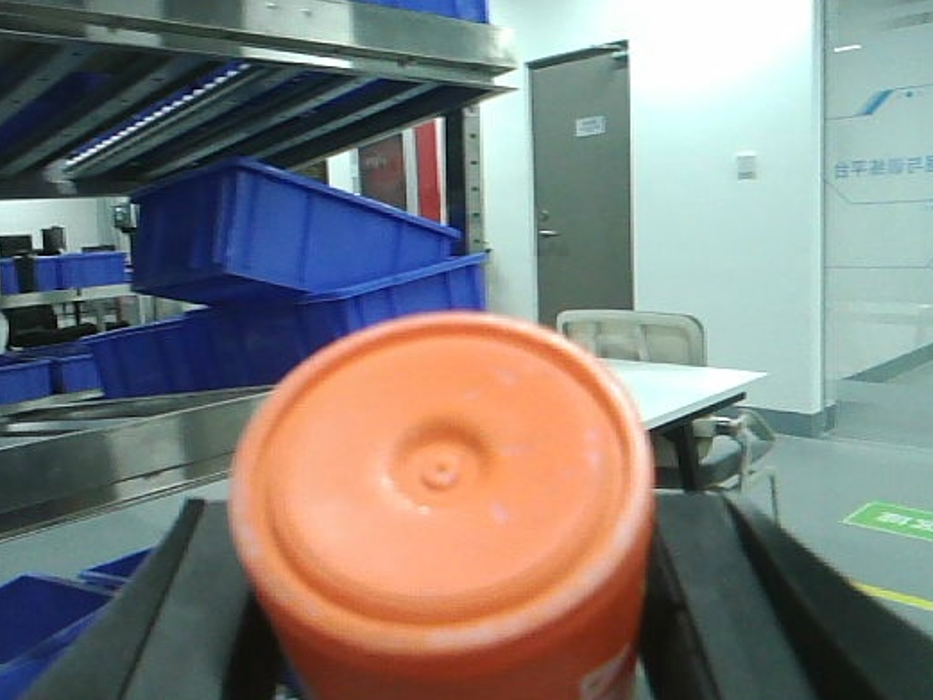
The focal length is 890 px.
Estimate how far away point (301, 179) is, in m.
1.052
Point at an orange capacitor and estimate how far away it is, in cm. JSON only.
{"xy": [443, 520], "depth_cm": 8.6}
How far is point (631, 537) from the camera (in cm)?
8.4
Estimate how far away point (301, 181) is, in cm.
105.2
